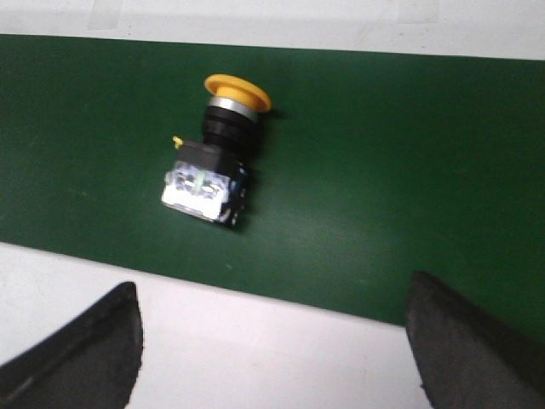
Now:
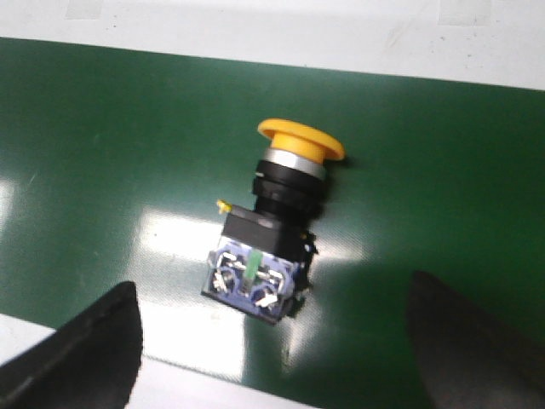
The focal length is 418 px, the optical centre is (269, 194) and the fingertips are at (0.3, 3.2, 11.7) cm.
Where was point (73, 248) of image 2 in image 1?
[65, 190]
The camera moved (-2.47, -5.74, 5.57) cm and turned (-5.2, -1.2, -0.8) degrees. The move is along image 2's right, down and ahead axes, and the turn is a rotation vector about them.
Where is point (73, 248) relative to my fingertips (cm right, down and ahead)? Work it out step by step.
Same point in image 1: (65, 190)
Lens distortion: small
Corrected for the turn = (65, 190) rotated by (5.2, 1.2, 0.8) degrees = (75, 149)
Parallax in y = 149 - 248 = -99 px
Pixels from centre = 149 - 194 = -45 px
Depth = (focal length * move down - pixels from centre * move ahead) / parallax = (418 * (-5.74) - (-45) * 5.57) / (-99) = (-2399.32 - (-250.65)) / (-99) = -2148.67 / (-99) = 21.7 cm
Right of the camera = (x - centre x) * depth / focal length = (73 - 269) * 21.7 / 418 = -10.2 cm
Down from the camera = (y - centre y) * depth / focal length = (248 - 194) * 21.7 / 418 = 2.8 cm
From the fingertips = (right, down, depth) - fingertips = (-10.2, 2.8, 21.7) - (0.3, 3.2, 11.7) = (-10.5, -0.4, 10.0) cm
Between the fingers? no
